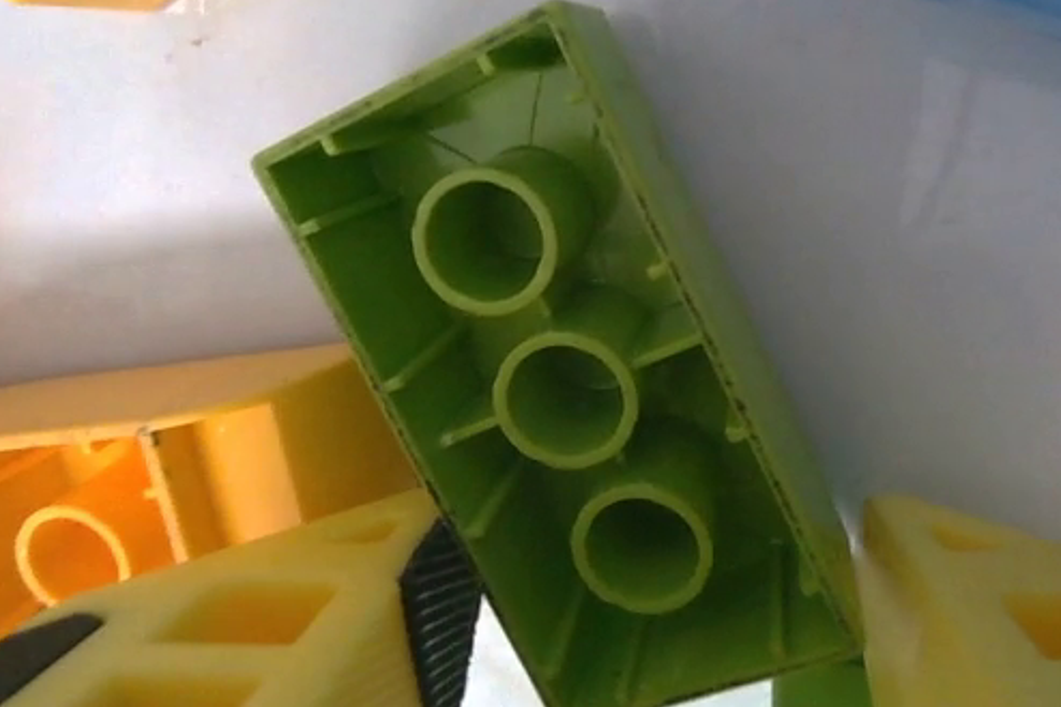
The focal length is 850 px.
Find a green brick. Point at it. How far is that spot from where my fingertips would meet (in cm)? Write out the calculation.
Where the fingertips would meet: at (665, 532), depth ≈ 9.4 cm
Green brick: at (492, 220), depth ≈ 8.9 cm
Ahead = object depth − fingertip depth = 8.9 − 9.4 = -0.5 cm
Right of the fingertips ≈ -1.8 cm
Down from the fingertips ≈ -3.5 cm
Distance = √(ahead² + right² + down²) = √((-0.5)² + (-1.8)² + (-3.5)²) = 4.0 cm
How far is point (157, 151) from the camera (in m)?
0.101
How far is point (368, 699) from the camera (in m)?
0.063
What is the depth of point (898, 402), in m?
0.094
